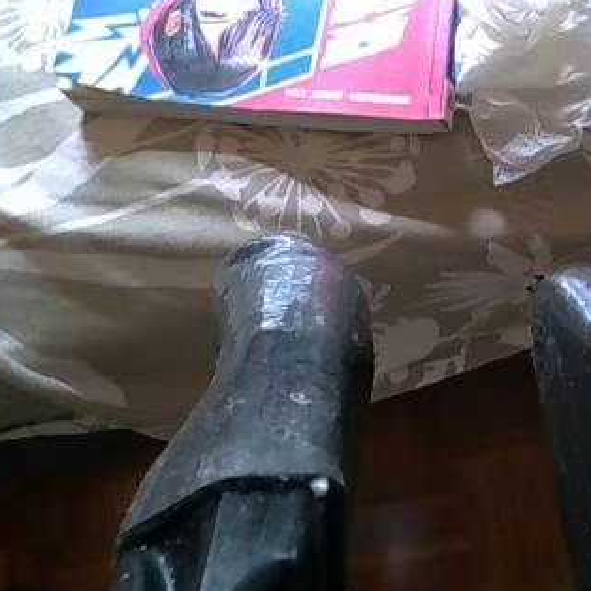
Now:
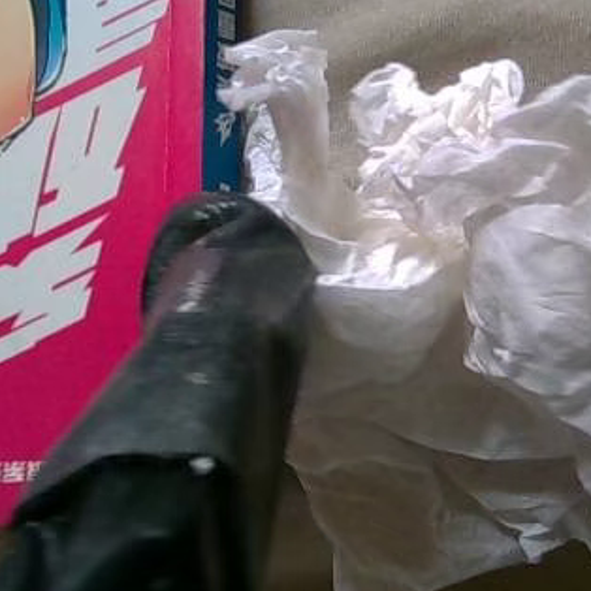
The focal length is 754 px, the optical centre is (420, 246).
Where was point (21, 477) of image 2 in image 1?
[366, 100]
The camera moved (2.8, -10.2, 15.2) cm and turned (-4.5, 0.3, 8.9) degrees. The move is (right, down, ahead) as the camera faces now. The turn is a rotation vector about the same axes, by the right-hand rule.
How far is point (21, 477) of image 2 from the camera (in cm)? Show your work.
In image 1: (366, 100)
Lens distortion: small
With the camera's turn undone = (366, 100) rotated by (4.5, -0.3, -8.9) degrees = (334, 48)
Parallax in y = 48 - 477 = -429 px
Pixels from centre = 48 - 246 = -198 px
Depth = (focal length * move down - pixels from centre * move ahead) / parallax = (754 * (-10.2) - (-198) * 15.2) / (-429) = (-7690.8 - (-3009.6)) / (-429) = -4681.2 / (-429) = 10.9 cm
